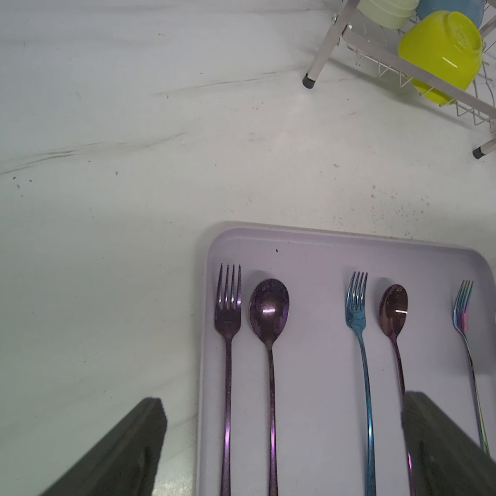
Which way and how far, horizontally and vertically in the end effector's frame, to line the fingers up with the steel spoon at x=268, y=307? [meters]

0.004 right and 0.072 down

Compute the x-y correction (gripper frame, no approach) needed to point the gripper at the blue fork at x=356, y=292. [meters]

0.101 right and 0.091 down

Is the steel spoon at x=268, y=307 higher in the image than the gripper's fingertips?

yes

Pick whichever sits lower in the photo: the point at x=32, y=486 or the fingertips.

the point at x=32, y=486

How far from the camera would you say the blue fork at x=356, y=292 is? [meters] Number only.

0.304

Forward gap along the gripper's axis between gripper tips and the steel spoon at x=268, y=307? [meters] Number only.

0.139

